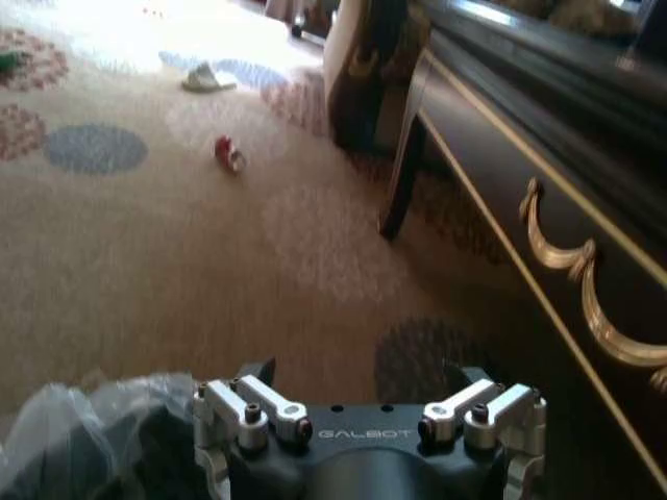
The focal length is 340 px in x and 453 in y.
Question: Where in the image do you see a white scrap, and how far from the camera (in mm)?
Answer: 208,76, 1442 millimetres

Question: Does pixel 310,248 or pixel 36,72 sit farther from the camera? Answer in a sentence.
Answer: The farther one is pixel 36,72.

